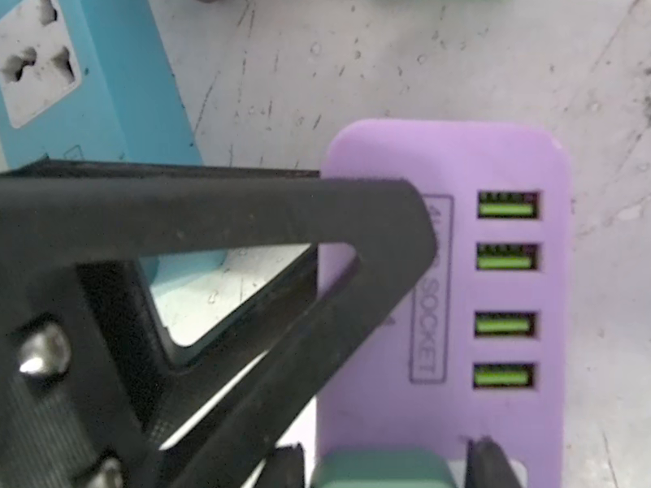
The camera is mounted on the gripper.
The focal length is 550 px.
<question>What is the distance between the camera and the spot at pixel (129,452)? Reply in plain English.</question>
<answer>The spot at pixel (129,452) is at a depth of 0.092 meters.</answer>
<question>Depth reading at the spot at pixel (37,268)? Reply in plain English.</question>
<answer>The depth of the spot at pixel (37,268) is 0.081 meters.</answer>
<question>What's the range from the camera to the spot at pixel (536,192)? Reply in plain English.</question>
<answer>From the lens, the spot at pixel (536,192) is about 0.103 meters away.</answer>
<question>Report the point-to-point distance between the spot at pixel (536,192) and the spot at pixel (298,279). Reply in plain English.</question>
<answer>In the real scene, the spot at pixel (536,192) and the spot at pixel (298,279) are separated by 0.061 meters, point to point.</answer>
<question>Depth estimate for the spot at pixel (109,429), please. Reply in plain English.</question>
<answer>Looking through the camera, the spot at pixel (109,429) is about 0.090 meters away.</answer>
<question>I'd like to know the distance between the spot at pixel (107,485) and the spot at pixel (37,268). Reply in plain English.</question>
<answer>Going straight from the spot at pixel (107,485) to the spot at pixel (37,268) covers 0.031 meters.</answer>
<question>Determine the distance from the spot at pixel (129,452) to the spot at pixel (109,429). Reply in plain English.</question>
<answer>The actual distance between the spot at pixel (129,452) and the spot at pixel (109,429) is close to 0.005 meters.</answer>
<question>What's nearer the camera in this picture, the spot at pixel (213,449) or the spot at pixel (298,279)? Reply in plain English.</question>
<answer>Between the spot at pixel (213,449) and the spot at pixel (298,279), the one more in the foreground is the spot at pixel (213,449).</answer>
